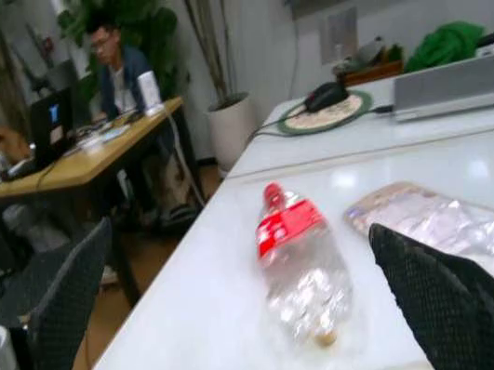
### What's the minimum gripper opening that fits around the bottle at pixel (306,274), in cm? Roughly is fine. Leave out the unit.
9

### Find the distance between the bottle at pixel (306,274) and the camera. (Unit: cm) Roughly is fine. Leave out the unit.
32

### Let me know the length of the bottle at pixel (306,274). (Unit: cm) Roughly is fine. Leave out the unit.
19

